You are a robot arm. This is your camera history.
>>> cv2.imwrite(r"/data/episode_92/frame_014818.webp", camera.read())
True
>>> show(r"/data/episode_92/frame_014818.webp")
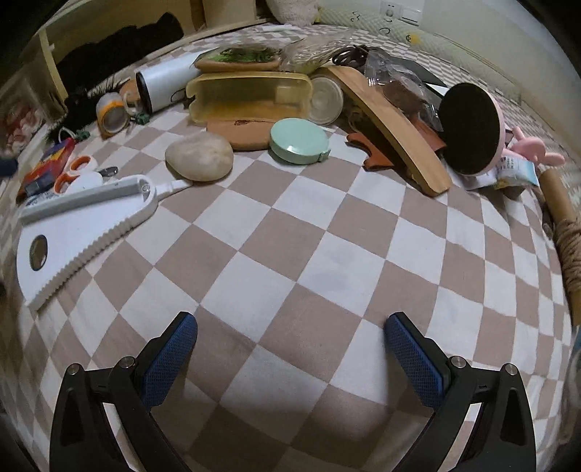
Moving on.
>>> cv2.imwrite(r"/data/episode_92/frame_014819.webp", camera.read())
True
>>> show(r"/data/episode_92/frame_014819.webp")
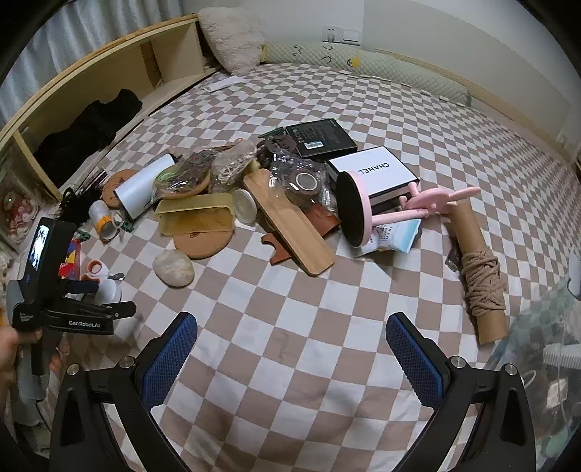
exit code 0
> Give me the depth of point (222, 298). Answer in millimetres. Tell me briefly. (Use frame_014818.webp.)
Somewhere near 114 mm.
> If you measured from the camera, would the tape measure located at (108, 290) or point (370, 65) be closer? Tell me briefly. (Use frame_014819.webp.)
the tape measure located at (108, 290)
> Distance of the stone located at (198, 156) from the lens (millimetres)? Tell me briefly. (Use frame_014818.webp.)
Depth: 148 mm.
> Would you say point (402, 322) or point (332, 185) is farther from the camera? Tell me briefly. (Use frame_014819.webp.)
That would be point (332, 185).
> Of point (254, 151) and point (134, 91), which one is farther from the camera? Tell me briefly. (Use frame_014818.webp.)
Point (134, 91) is further away.
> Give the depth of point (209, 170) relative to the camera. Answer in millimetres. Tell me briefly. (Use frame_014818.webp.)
151 mm from the camera.
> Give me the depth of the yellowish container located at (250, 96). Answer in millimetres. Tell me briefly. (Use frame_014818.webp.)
About 199 mm from the camera.
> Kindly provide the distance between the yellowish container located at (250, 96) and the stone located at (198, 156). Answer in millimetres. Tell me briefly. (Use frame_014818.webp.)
They're about 111 mm apart.
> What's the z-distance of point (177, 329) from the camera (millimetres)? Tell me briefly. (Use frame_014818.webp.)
Its depth is about 88 mm.
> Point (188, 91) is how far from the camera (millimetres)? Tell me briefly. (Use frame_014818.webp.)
It's 161 mm away.
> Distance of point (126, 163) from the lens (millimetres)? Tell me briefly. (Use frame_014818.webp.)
I'd say 164 mm.
